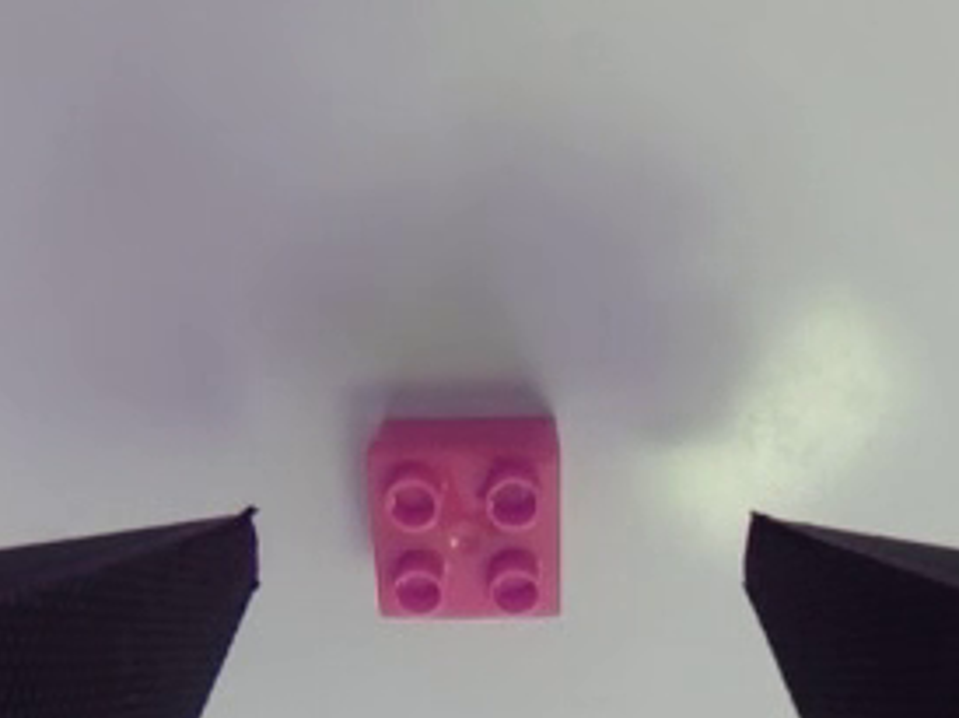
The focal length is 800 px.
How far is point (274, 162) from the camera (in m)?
0.137
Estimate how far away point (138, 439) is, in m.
0.147
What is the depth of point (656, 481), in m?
0.147
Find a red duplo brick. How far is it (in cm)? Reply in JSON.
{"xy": [467, 513], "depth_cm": 12.8}
